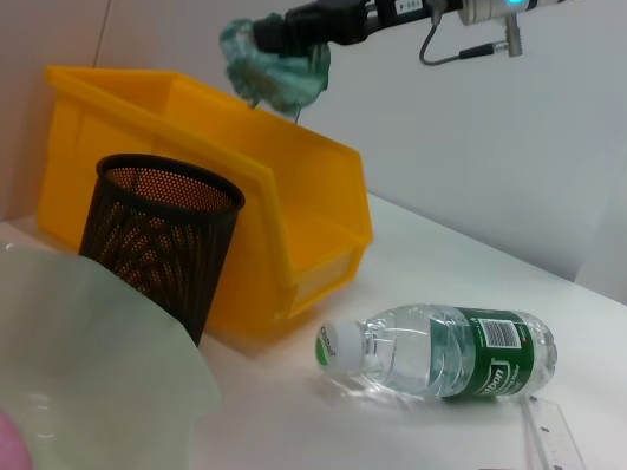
How wide should I open the fingers to get around the bottle located at [423, 351]?
Answer:
5.7 cm
Of the yellow bin located at [302, 233] and the bottle located at [423, 351], which one is farther from the camera?
Answer:
the yellow bin
How far apart, point to point, are the bottle located at [423, 351] and the yellow bin located at [302, 233]?
Answer:
15.9 cm
